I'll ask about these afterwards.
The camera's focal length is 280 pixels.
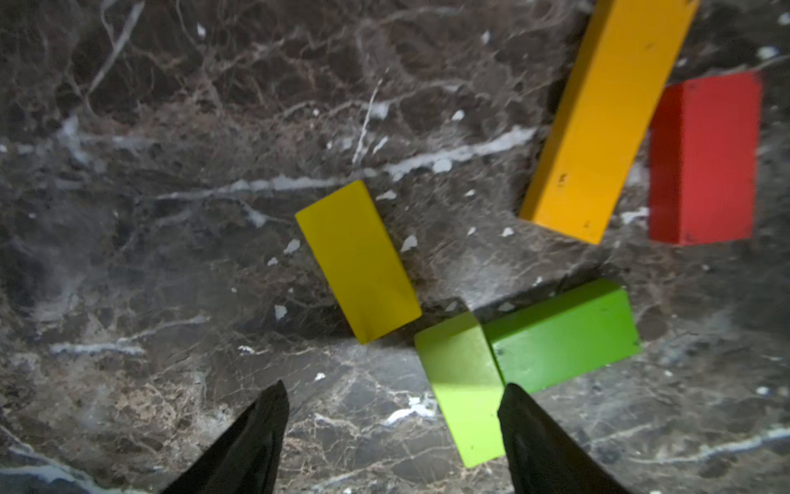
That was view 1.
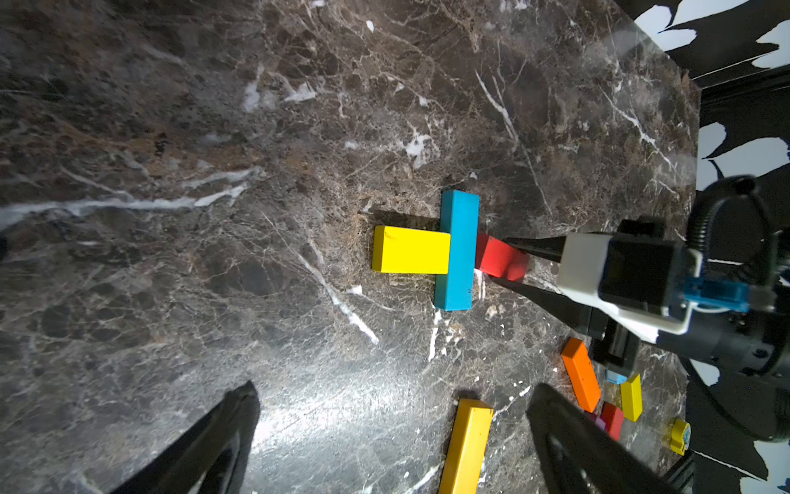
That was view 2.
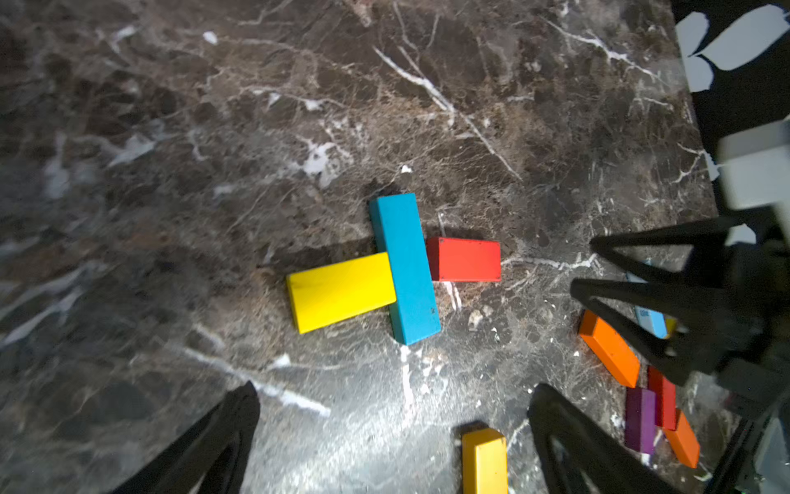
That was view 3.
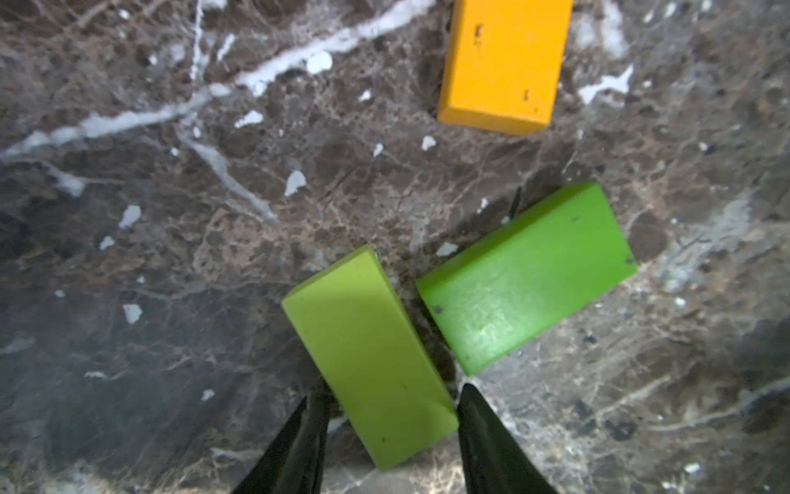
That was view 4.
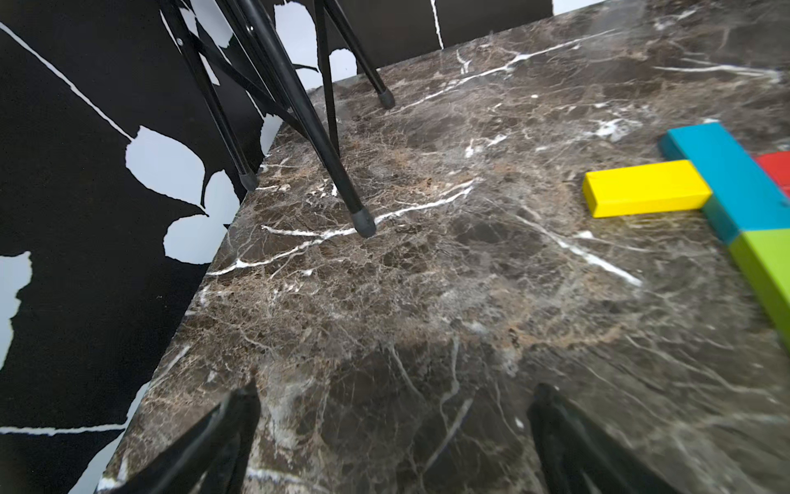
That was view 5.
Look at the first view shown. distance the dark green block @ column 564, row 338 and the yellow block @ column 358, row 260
roughly 9.3 cm

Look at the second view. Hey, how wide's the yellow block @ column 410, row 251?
roughly 3.0 cm

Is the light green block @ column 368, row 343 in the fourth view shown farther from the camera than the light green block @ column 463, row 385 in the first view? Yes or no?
no

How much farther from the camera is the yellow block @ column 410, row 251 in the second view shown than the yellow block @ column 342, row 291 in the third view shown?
4.0 cm

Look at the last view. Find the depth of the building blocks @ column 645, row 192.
roughly 18.3 cm

